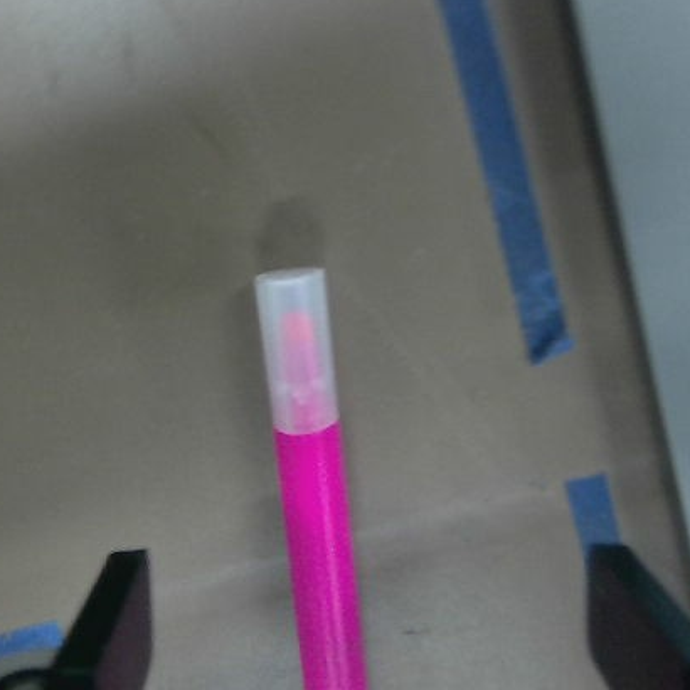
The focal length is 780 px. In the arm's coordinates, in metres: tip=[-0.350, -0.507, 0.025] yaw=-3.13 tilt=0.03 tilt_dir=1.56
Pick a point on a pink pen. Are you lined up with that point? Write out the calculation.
Pink pen: pixel (317, 520)
Going straight down, the gripper lands at: (356, 510)
Offset right in the picture ≈ -0.009 m
Offset up in the picture ≈ 0.001 m
Picture right, in the arm's axes = (cos(yaw), sin(yaw)) = (cos(-3.13), sin(-3.13)) = (-1.000, -0.012)
Picture up, in the arm's axes = (-sin(yaw), cos(yaw)) = (0.012, -1.000)
Move = offset right × picture right + offset up × picture up = -0.009 × (-1.000, -0.012) + 0.001 × (0.012, -1.000) = (0.009, -0.001) m
New position = tip + move = (-0.350, -0.507) + (0.009, -0.001) = (-0.341, -0.508) m
Distance to move = √(0.009² + (-0.001)²) = 0.009 m
Lined up (within 0.02 m)? 0.009 < 0.02, so yes
